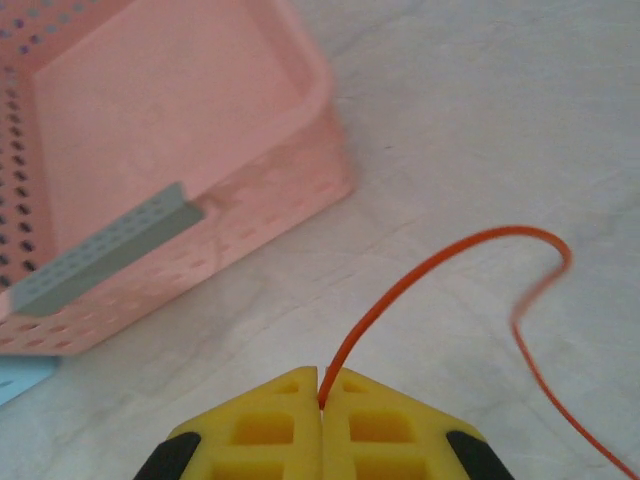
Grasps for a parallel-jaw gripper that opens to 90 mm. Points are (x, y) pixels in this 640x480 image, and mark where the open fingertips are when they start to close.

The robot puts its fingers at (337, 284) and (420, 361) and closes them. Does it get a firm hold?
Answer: Yes

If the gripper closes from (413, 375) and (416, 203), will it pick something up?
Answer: No

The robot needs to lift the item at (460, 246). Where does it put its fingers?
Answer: [[365, 356], [463, 214]]

